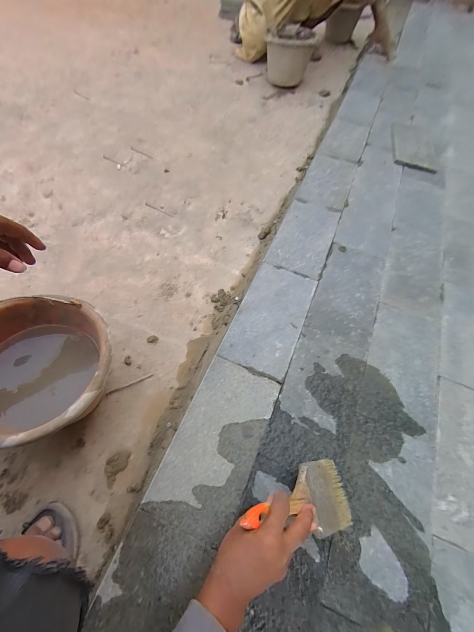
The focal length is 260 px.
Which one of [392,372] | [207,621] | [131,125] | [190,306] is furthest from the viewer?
[131,125]

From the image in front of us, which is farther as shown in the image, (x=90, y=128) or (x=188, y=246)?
(x=90, y=128)

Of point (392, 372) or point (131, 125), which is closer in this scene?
point (392, 372)

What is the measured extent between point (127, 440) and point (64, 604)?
0.37 m

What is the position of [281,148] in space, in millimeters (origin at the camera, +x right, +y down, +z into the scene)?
(158, -643, 1148)

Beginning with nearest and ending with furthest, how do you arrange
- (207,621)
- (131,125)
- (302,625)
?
1. (207,621)
2. (302,625)
3. (131,125)

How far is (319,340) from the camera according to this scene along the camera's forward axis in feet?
1.97

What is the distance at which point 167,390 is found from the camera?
0.55 meters

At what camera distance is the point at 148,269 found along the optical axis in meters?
0.73

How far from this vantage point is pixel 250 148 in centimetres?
110.4

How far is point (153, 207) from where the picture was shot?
87.5 centimetres

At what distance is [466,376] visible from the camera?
0.60 m

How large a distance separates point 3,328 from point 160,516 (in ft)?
1.38

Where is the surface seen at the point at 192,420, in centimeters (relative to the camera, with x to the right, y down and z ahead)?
(-8.7, 20.3, 46.5)

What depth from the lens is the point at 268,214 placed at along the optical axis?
2.994ft

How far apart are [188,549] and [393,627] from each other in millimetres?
311

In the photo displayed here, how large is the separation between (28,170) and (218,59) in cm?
126.9

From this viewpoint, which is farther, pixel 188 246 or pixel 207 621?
pixel 188 246

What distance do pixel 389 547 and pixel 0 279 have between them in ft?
3.27

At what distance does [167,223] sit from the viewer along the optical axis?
84.5cm

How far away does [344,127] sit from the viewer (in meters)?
1.16

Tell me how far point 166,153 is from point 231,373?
3.075 feet

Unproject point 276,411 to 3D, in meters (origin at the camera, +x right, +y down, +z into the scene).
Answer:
(0.071, 0.191, 0.495)
